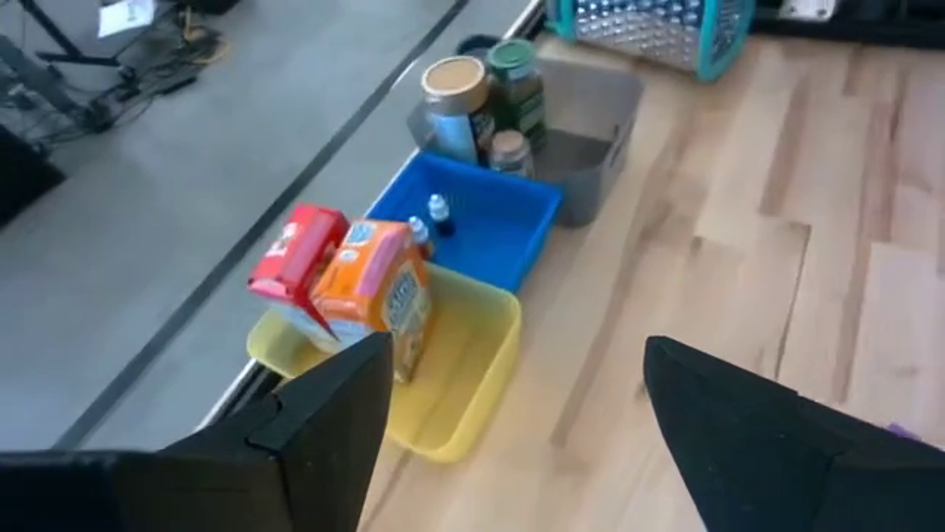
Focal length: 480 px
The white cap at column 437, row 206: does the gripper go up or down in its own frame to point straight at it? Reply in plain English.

Move down.

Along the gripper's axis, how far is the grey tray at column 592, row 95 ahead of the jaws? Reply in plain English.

40.8cm forward.

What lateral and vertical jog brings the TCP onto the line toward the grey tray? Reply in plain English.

About 10.3cm to the right and 5.7cm up.

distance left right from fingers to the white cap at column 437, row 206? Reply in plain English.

About 4.7cm to the left, I think.

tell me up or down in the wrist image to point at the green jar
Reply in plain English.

Up, as the camera sees it.

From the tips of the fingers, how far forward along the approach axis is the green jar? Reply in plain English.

37.3cm forward.

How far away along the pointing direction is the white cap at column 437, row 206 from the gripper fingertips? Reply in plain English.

33.6cm in the pointing direction.

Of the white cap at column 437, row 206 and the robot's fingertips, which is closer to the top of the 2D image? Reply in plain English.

The white cap at column 437, row 206 is nearer the top of the 2D image than the robot's fingertips.

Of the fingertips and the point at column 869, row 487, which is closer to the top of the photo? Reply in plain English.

The fingertips are closer to the top edge than the point at column 869, row 487.

